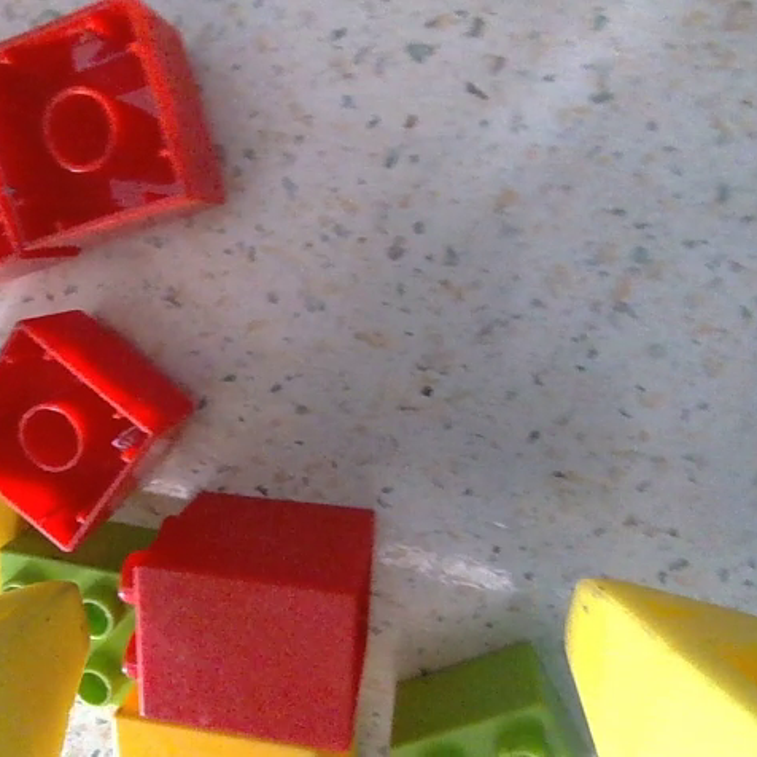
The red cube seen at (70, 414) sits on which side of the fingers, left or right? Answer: left
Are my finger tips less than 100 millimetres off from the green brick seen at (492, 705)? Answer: yes
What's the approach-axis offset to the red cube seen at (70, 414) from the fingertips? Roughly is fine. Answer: 28 millimetres
